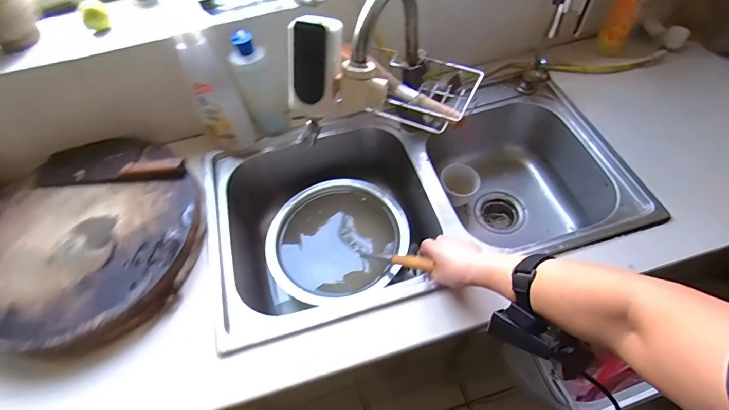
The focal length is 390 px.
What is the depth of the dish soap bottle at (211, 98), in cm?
71.3
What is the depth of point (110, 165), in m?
0.715
